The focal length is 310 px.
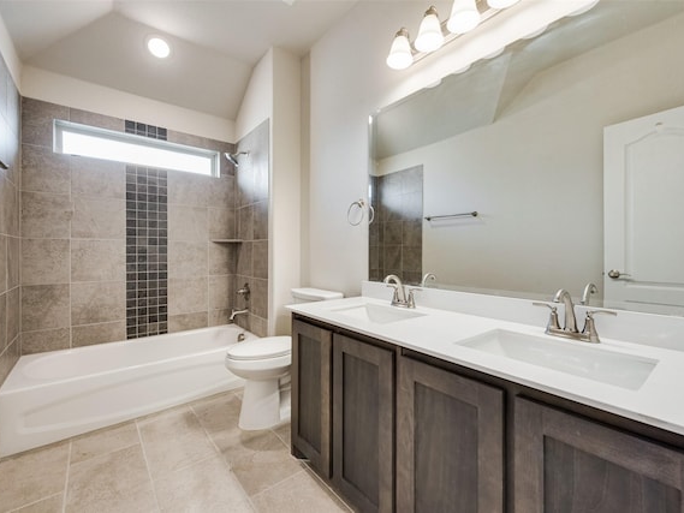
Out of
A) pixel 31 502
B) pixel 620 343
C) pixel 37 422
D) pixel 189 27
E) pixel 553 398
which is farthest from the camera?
pixel 189 27

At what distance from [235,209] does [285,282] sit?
1188 mm

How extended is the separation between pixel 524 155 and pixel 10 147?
120 inches

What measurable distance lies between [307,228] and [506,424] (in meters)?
2.12

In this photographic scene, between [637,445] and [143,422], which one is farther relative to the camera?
[143,422]

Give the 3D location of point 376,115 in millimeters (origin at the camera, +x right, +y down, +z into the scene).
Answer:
(232, -919, 1995)

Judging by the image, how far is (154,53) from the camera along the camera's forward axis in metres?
2.51

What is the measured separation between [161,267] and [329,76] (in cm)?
223

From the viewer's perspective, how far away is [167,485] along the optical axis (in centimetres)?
150

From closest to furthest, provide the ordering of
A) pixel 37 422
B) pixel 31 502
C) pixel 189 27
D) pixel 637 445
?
pixel 637 445
pixel 31 502
pixel 37 422
pixel 189 27

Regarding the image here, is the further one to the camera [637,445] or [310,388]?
[310,388]

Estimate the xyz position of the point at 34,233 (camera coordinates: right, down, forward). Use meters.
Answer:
(-2.32, -0.17, 2.37)

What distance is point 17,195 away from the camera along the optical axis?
2238 mm

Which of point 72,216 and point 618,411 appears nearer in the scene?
point 618,411

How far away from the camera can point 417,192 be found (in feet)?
5.83

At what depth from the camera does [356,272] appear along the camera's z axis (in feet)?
6.96

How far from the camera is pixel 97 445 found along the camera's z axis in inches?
72.4

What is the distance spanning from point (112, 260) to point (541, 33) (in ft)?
10.8

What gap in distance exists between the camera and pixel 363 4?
2.02 metres

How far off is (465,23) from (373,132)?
0.78 metres

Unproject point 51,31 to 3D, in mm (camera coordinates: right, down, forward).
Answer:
(-1988, -1538, 2150)

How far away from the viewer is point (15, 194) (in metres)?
2.17

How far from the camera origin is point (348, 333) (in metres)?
1.30
